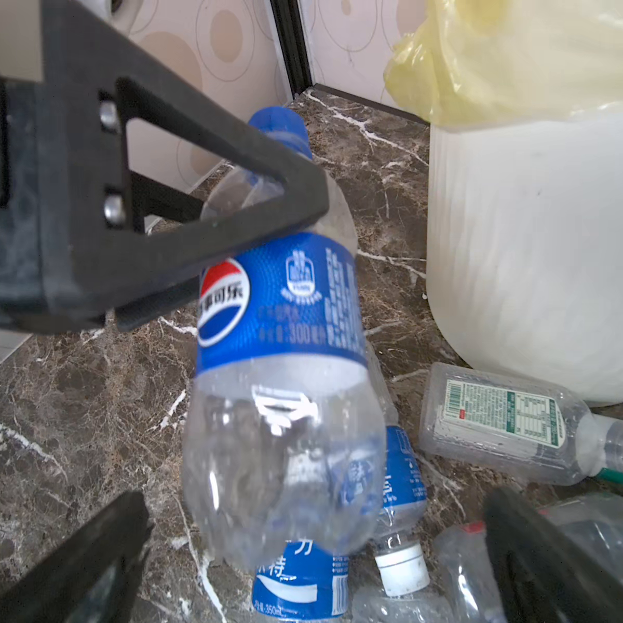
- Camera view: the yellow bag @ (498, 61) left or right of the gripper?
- Right.
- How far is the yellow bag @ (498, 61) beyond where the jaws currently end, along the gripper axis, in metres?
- ~0.074 m.
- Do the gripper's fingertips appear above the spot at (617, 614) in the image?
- Yes.
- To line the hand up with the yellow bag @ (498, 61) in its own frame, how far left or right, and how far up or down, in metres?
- Right: 0.062 m; up: 0.104 m.
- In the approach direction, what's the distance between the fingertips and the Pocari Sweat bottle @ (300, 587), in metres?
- ~0.055 m.
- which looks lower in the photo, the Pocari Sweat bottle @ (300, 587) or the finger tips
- The Pocari Sweat bottle @ (300, 587).
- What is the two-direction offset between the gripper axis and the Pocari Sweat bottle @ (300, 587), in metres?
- Left: 0.007 m; down: 0.147 m.
